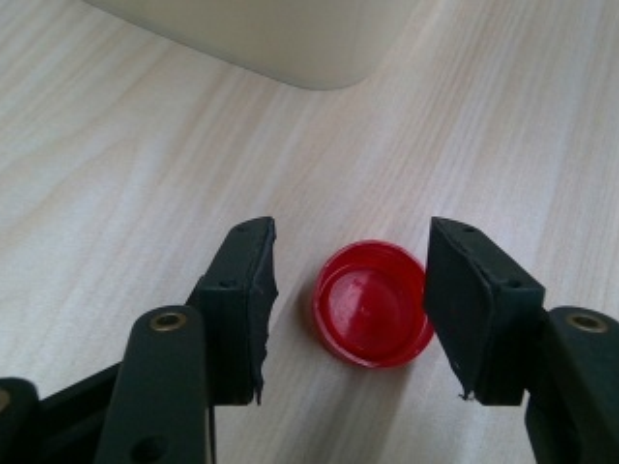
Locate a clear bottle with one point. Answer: Can't see any clear bottle.
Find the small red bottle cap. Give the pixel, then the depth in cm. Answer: x=372, y=302, 12 centimeters
